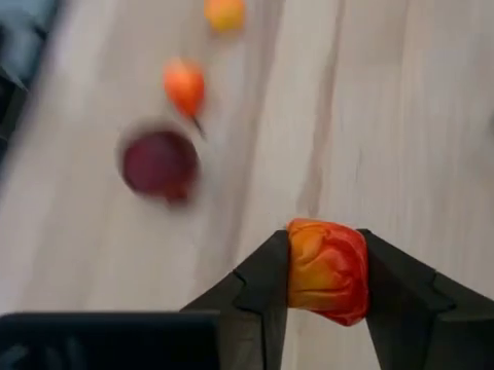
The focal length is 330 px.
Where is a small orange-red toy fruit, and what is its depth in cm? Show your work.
Position in the image: (328, 269)
Edge pixels: (327, 222), (329, 318)
Span in pixels = sqrt((329 - 327)^2 + (318 - 222)^2) = 96 px
Physical span: about 2.6 cm
Distance from the camera = focal length * physical span / span in pixels = 330 * 2.6 / 96 = 8.9 cm
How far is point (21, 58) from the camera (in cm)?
25.8
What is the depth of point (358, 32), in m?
0.251
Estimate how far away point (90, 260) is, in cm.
22.7
